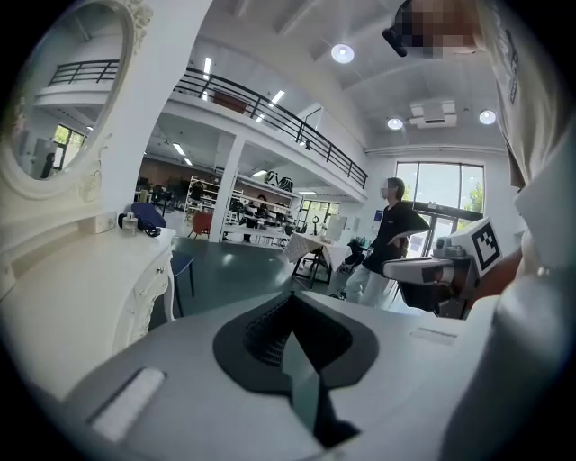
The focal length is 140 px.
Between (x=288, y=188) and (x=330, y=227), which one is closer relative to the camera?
(x=288, y=188)

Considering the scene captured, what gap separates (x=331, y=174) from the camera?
3924 mm

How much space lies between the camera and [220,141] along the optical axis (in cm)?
284.6

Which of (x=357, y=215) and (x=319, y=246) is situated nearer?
(x=319, y=246)

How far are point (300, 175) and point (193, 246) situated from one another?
3.64m

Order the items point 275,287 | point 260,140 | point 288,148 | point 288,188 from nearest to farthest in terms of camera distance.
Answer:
point 275,287, point 260,140, point 288,148, point 288,188

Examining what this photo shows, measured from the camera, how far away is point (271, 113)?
9.141 ft

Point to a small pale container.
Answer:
(127, 221)

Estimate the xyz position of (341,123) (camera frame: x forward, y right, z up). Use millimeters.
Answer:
(3895, 1789, 3607)

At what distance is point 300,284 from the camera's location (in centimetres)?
204.6

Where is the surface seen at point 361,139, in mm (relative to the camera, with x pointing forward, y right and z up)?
(4540, 2861, 3552)

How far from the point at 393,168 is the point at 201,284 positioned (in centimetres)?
676.3

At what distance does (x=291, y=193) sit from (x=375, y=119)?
438.8 cm

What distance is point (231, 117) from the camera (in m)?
2.16

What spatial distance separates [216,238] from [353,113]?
19.319ft

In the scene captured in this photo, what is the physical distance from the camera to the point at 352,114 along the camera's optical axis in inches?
149.91

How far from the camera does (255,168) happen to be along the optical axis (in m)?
4.51

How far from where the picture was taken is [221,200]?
2556mm
